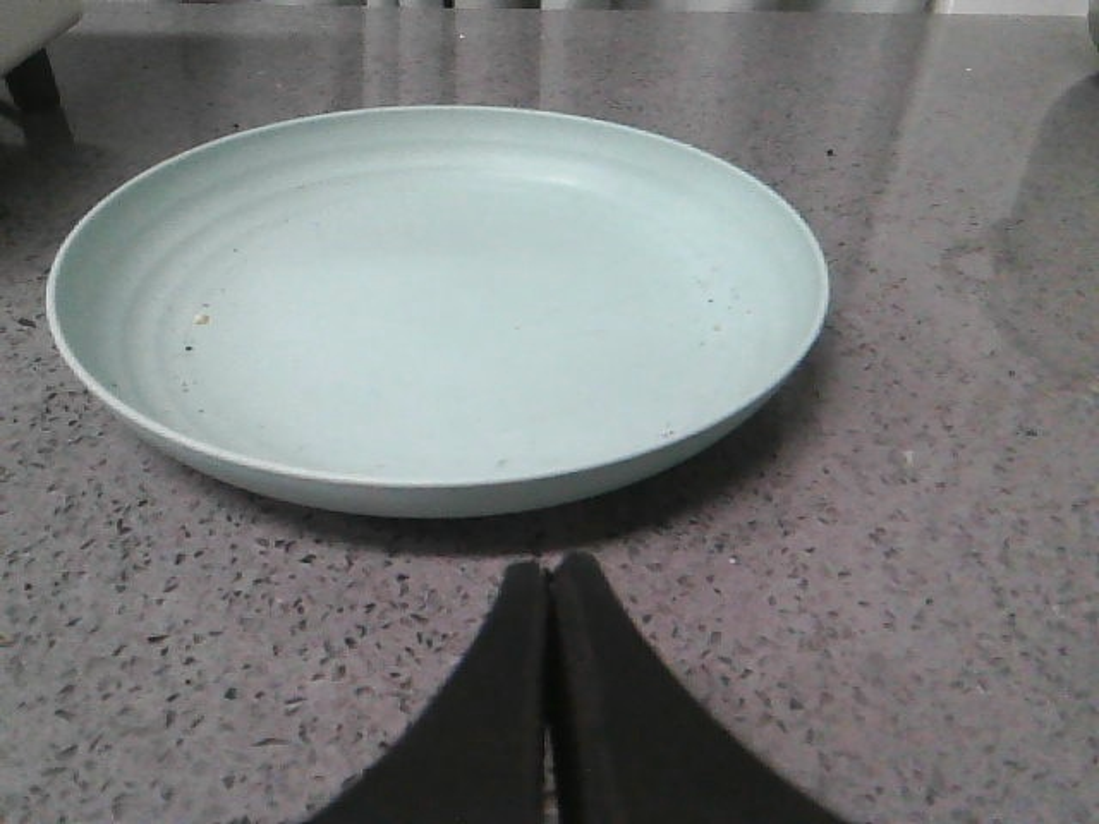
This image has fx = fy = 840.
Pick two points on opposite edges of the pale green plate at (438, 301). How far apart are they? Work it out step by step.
True size ≈ 18.2 cm
Edge pixels: (47, 312), (826, 312)
Size in the image = 826 − 47 = 779 px
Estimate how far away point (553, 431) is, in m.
0.207
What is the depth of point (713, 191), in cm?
27.9
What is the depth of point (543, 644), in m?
0.089
